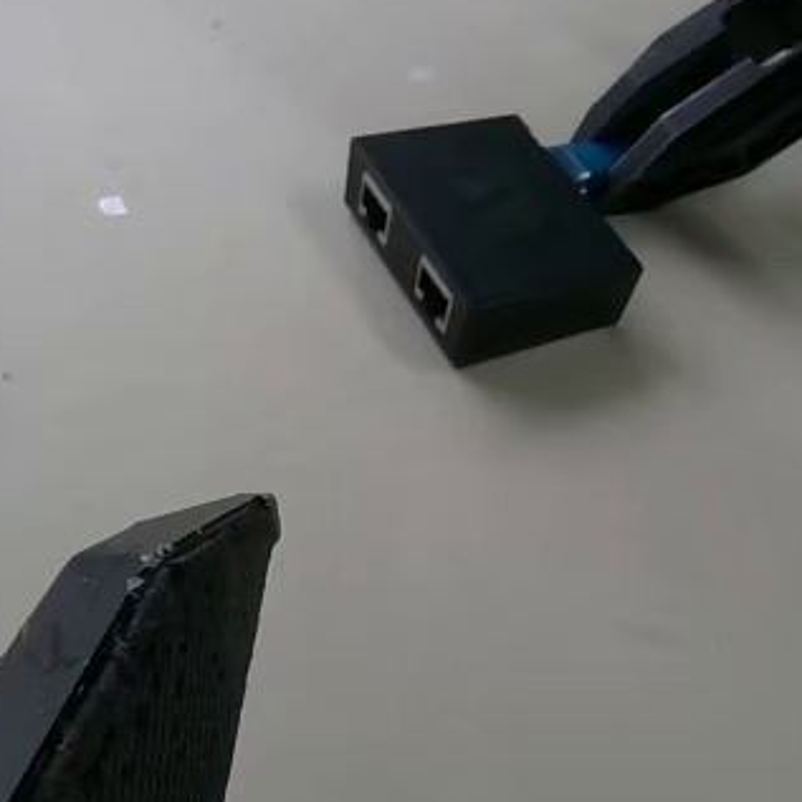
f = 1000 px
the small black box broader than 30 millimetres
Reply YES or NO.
YES
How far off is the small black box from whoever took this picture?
213 millimetres
